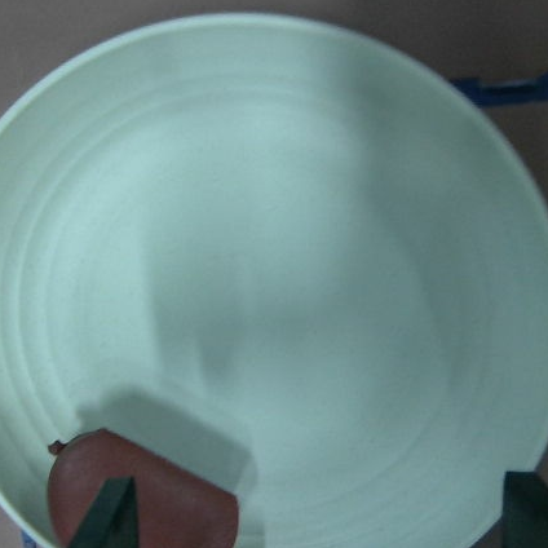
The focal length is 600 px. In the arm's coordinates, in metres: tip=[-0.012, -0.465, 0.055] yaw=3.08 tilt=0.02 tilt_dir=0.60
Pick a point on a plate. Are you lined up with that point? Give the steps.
Plate: pixel (243, 247)
Spot straight below the gripper: (306, 420)
Offset right in the picture ~ -0.021 m
Offset up in the picture ~ 0.062 m
Picture right, in the arm's axes = (cos(yaw), sin(yaw)) = (cos(3.08), sin(3.08)) = (-0.998, 0.062)
Picture up, in the arm's axes = (-sin(yaw), cos(yaw)) = (-0.062, -0.998)
Move = offset right * picture right + offset up * picture up = -0.021 * (-0.998, 0.062) + 0.062 * (-0.062, -0.998) = (0.017, -0.063) m
Target = tip + move = (-0.012, -0.465) + (0.017, -0.063) = (0.005, -0.528) m
Length of the move = sqrt(0.017**2 + (-0.063)**2) = 0.065 m
Lined up (within 0.02 m)? 0.065 >= 0.02, so no
